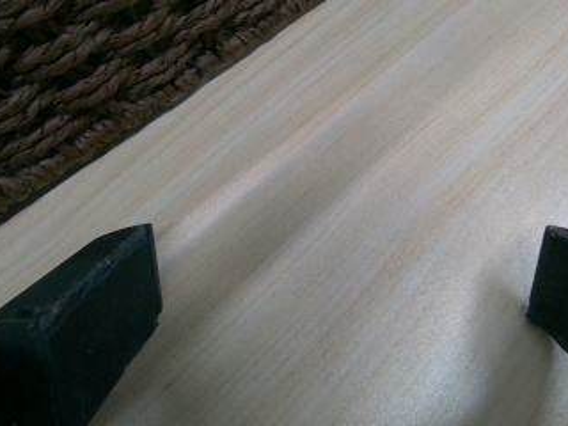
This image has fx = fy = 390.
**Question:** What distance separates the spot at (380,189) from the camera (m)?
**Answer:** 0.116 meters

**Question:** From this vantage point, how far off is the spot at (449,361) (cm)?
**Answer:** 9.2 centimeters

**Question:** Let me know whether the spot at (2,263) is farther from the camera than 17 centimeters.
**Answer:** no

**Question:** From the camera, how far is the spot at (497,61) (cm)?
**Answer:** 13.6 centimeters

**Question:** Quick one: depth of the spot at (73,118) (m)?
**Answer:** 0.118 meters

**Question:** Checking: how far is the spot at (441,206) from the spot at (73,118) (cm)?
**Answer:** 11.2 centimeters

